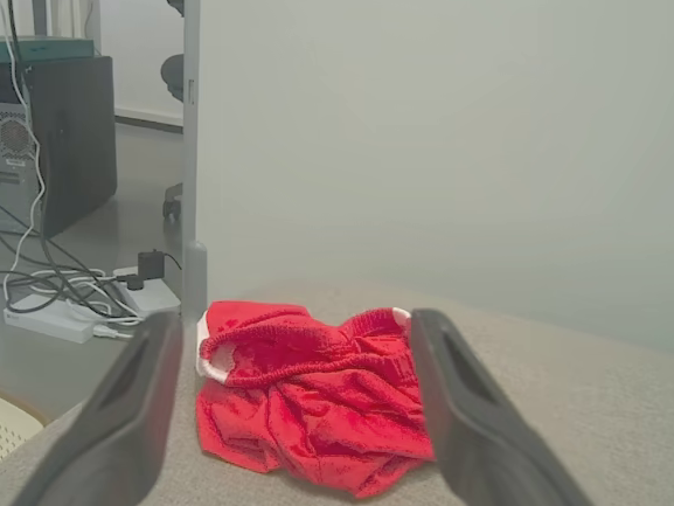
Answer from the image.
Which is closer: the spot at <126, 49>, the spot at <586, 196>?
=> the spot at <586, 196>
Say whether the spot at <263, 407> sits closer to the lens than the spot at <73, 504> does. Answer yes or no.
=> no
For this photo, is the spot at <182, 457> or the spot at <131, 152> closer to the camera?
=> the spot at <182, 457>
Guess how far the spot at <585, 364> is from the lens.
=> 0.449 m
